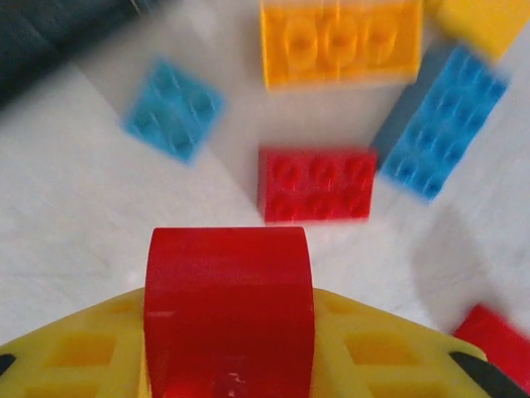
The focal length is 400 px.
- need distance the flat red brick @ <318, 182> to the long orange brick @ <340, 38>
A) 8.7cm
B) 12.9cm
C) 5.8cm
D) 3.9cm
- C)
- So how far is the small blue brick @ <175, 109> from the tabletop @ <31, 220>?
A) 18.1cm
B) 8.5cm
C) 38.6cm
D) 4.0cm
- B)
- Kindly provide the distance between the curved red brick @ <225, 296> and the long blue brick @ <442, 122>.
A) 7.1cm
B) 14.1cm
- B)
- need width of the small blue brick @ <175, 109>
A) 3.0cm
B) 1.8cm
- A)
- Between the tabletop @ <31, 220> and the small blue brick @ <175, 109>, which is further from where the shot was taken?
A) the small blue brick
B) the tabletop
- B)
